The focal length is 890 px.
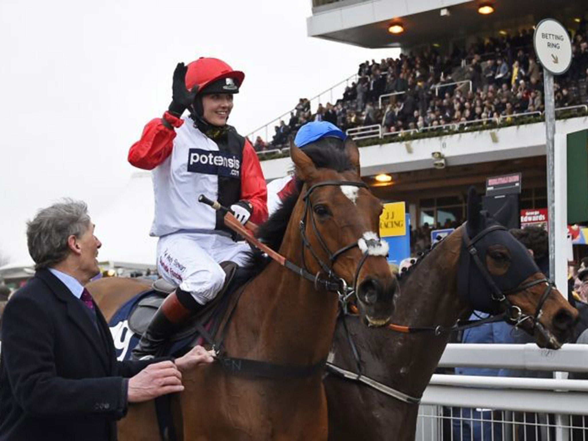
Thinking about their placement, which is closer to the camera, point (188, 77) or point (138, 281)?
point (188, 77)

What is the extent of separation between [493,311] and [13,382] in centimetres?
267

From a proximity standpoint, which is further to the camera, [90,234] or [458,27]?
[458,27]

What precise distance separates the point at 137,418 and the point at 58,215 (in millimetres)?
1507

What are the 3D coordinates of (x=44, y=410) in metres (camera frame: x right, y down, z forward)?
(-0.79, 0.60, 2.82)

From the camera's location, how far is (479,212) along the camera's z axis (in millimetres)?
4758

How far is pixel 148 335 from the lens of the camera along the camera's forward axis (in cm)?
438

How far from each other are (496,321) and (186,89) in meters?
1.99

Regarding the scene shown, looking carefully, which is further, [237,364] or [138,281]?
[138,281]

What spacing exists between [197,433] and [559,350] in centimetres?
188

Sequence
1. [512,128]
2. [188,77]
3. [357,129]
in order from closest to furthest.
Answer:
[188,77] → [512,128] → [357,129]

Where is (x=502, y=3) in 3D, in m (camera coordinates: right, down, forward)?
(5.75, -5.99, 24.70)

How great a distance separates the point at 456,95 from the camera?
22312 mm

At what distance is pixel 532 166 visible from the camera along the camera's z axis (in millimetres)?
22766

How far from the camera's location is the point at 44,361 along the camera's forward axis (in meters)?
2.86

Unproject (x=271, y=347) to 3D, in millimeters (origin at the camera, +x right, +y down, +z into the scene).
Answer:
(-100, 561, 3936)

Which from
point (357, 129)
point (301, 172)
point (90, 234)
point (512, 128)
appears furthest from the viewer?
point (357, 129)

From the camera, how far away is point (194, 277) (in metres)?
4.20

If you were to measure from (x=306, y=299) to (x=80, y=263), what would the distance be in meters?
1.15

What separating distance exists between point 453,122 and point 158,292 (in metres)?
17.9

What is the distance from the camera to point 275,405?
12.5 feet

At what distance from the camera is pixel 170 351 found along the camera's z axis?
4.33m

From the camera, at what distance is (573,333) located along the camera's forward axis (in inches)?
228
